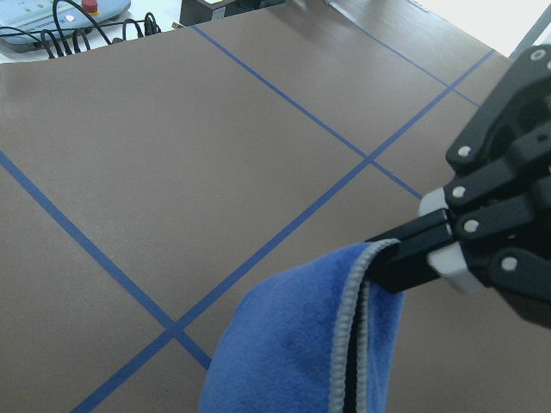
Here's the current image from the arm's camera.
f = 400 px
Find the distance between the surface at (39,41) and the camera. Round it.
roughly 67 centimetres
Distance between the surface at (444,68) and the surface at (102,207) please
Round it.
roughly 84 centimetres
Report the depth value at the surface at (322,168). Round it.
roughly 57 centimetres
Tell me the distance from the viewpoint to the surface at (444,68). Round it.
roughly 94 centimetres
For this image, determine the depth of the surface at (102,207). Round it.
roughly 42 centimetres
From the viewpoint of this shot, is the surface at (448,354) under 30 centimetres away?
no
